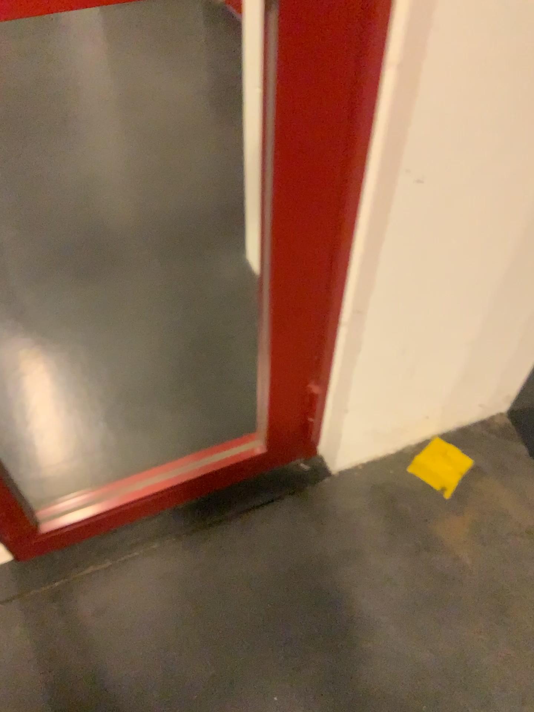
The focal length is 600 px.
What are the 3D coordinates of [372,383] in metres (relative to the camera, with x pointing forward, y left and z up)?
(1.14, -0.20, -0.07)

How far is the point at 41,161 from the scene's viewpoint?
85.0 inches

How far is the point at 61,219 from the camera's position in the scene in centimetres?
195

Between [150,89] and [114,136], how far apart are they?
1.19ft

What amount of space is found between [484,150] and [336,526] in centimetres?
82

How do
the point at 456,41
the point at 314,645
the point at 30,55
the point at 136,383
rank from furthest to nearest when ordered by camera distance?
the point at 30,55 → the point at 136,383 → the point at 314,645 → the point at 456,41

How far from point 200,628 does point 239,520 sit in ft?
0.76

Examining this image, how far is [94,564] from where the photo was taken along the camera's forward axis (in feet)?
4.01

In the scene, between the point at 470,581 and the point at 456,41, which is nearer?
the point at 456,41

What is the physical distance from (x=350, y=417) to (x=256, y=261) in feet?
1.44

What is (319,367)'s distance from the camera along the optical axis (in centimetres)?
112

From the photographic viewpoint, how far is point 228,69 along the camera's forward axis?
2631 mm

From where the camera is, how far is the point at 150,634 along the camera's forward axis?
44.8 inches

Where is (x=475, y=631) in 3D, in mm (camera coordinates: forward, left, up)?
(1157, -405, -546)

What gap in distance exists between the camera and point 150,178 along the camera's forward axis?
6.89 feet

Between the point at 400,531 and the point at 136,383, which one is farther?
the point at 136,383

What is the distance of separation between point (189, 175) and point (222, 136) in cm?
27

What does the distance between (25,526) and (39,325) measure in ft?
2.08

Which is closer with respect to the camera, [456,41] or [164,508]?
[456,41]

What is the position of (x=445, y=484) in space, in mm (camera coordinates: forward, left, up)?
(1324, -396, -299)

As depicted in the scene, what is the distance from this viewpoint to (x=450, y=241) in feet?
2.97

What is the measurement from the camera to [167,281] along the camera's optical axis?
1772 millimetres

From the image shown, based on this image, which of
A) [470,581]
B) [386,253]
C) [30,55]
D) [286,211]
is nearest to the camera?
[286,211]
